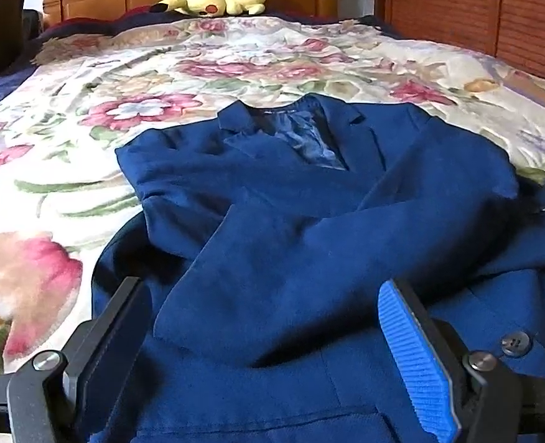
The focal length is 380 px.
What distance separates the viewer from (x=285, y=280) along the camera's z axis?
0.237 m

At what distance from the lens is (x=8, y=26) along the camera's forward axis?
0.928 metres

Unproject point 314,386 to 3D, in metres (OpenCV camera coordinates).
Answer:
(0.022, 0.086, 0.187)

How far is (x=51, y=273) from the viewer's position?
10.22 inches

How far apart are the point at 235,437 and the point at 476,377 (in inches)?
5.01

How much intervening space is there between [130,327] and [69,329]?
161 millimetres

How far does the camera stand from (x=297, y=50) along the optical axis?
1.060m

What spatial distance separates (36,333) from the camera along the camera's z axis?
21.2cm

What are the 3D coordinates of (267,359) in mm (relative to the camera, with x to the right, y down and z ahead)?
(-2, 75, 201)

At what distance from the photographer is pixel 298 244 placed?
0.852ft

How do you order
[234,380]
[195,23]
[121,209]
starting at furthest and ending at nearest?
[195,23] → [121,209] → [234,380]

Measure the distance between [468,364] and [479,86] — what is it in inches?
30.67

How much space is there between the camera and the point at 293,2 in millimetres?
1633

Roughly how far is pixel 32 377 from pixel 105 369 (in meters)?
0.018

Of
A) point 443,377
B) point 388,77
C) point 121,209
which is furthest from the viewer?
point 388,77

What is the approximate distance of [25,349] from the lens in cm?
20.1

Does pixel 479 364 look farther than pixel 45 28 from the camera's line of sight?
No

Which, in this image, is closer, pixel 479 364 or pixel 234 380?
pixel 479 364

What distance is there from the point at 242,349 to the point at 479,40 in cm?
122.1

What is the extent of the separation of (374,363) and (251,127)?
339 mm

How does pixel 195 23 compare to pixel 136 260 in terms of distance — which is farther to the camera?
pixel 195 23

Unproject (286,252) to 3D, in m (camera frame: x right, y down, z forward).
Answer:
(0.009, 0.021, 0.256)

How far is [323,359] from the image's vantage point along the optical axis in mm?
201
